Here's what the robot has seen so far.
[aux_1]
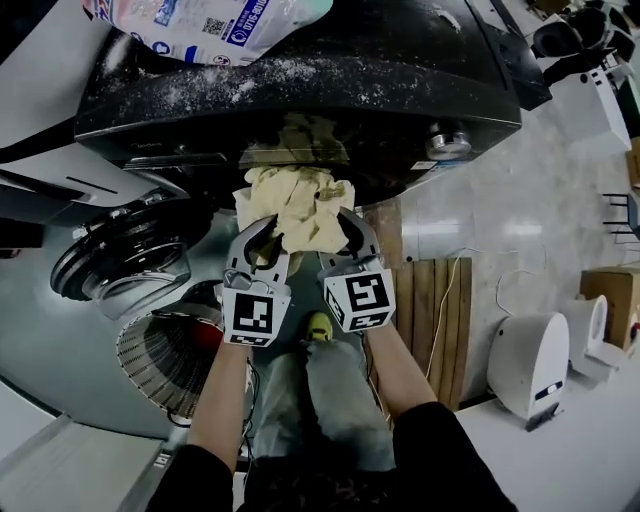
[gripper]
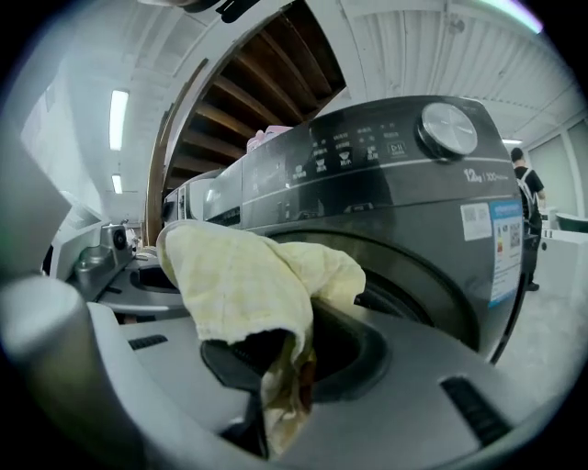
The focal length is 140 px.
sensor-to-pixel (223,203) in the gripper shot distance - 24.6 cm.
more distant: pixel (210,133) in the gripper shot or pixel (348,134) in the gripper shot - Pixel (210,133) in the gripper shot.
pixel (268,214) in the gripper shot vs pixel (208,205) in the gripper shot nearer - Pixel (268,214) in the gripper shot.
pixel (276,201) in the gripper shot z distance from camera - 17.5 cm.
